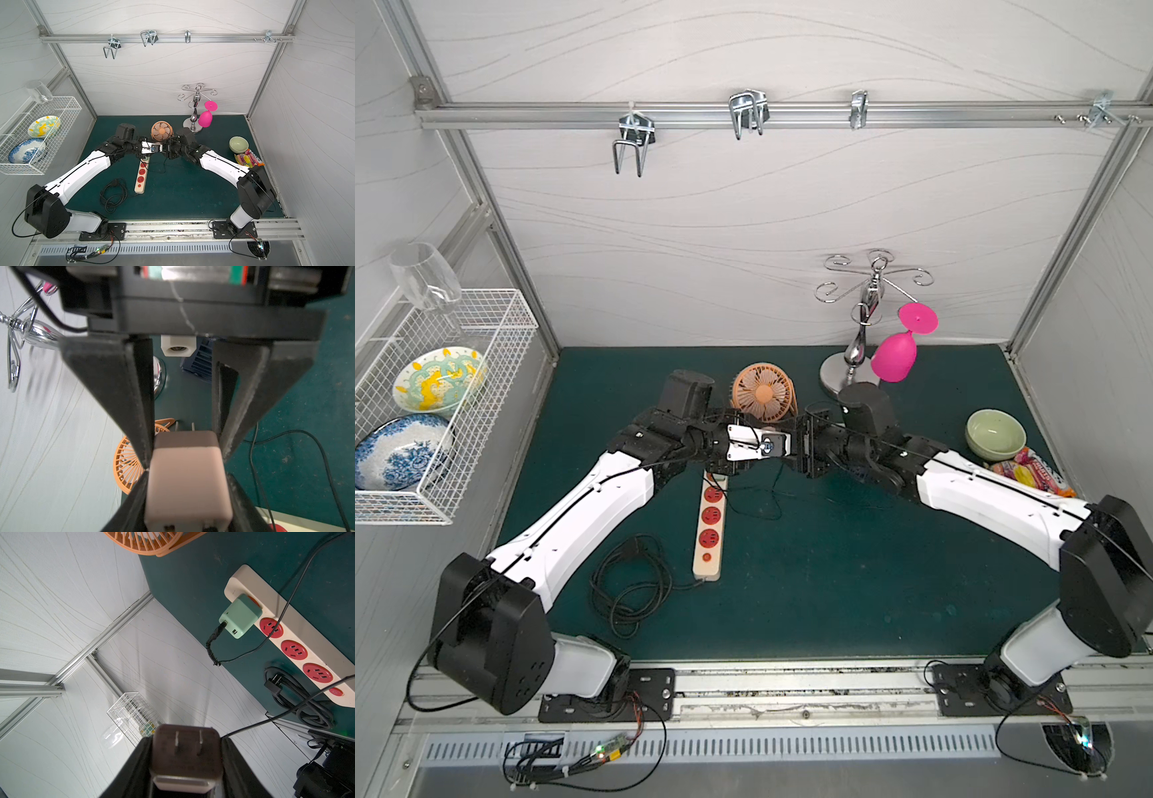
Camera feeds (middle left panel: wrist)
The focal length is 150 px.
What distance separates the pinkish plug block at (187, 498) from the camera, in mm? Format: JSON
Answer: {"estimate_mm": 74}
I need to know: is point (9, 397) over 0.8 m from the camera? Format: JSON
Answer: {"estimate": false}
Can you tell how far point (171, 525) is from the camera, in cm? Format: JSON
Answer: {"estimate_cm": 7.4}
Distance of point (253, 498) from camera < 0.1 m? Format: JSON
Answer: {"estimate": false}
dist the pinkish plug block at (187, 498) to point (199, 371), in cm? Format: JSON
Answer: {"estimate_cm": 28.1}
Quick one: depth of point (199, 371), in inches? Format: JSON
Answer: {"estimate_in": 13.1}
